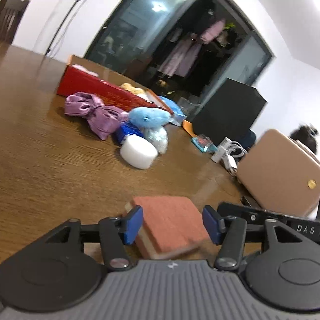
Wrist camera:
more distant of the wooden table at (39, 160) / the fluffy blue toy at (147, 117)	fluffy blue toy
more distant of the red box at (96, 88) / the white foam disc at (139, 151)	red box
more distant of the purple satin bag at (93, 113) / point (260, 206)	point (260, 206)
